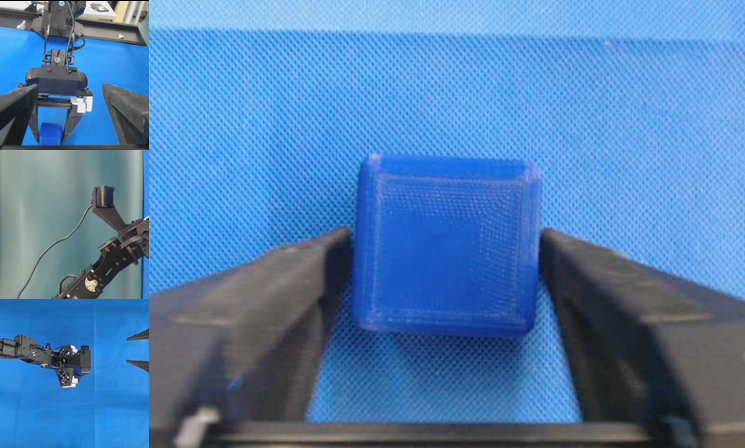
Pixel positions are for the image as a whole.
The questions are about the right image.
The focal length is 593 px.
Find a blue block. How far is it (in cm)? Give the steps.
Position in the image: (448, 250)
Edges: (352, 241), (538, 250)
Size in the image = sqrt((538 - 352)^2 + (250 - 241)^2) = 186 px
Physical size ≈ 4.3 cm
Depth = focal length * physical size / size in the image = 593 * 4.3 / 186 = 13.7 cm
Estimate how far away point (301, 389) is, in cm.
13.0
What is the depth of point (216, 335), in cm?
9.2
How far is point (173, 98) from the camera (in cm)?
17.9
